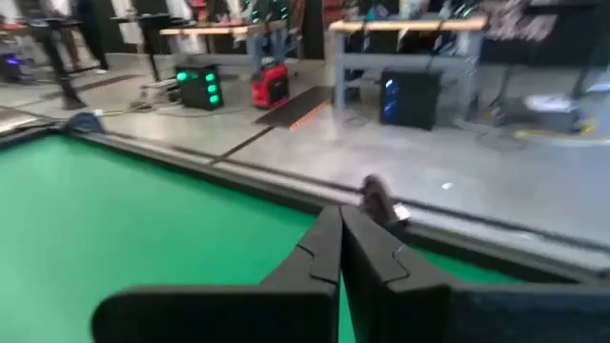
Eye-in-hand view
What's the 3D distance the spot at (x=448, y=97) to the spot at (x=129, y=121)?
about 3.09 m
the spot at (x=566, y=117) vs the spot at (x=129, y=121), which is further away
the spot at (x=129, y=121)
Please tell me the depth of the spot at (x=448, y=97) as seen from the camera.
about 2.93 m
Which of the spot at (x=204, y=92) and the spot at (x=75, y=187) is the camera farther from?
the spot at (x=204, y=92)
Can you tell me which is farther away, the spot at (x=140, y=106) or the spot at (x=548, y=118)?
the spot at (x=140, y=106)
